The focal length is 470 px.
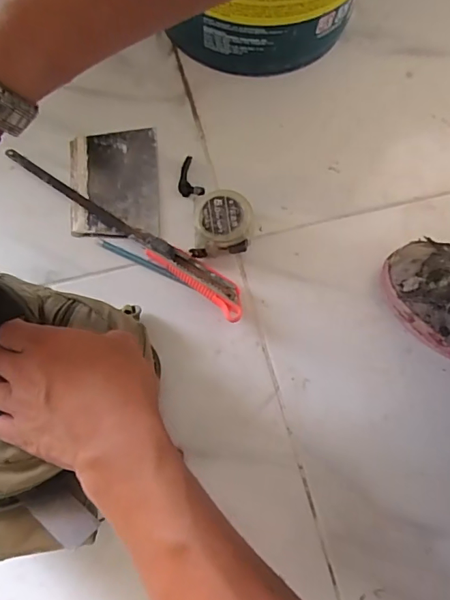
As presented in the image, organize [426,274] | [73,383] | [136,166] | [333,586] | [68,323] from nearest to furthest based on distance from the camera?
[73,383]
[68,323]
[333,586]
[426,274]
[136,166]

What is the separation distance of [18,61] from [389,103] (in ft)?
1.563

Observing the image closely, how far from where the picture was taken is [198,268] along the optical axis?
48.4cm

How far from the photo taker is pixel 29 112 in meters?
0.242

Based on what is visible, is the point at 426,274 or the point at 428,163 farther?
the point at 428,163

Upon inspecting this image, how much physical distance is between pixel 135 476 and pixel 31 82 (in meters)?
0.205

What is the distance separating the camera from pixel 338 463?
0.442 meters

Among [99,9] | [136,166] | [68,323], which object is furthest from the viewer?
[136,166]

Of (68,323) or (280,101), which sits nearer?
(68,323)

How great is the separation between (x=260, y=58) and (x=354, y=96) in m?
0.125

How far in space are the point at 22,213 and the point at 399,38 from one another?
1.655 ft

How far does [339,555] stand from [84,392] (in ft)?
0.948

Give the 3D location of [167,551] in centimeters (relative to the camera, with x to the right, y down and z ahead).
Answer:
(-2.8, 12.0, 22.6)

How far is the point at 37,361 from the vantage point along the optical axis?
303mm

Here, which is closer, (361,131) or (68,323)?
(68,323)

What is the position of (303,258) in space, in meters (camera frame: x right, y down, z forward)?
(0.085, -0.045, 0.510)

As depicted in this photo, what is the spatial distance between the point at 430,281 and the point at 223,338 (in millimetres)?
210

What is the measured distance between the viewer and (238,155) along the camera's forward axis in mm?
548

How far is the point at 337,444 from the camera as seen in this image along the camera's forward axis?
448 millimetres

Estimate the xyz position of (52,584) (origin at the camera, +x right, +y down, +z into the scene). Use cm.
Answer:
(-14.8, 24.3, 40.3)

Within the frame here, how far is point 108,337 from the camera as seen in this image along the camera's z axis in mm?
310

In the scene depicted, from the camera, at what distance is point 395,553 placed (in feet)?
1.375

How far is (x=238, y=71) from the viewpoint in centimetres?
56.9
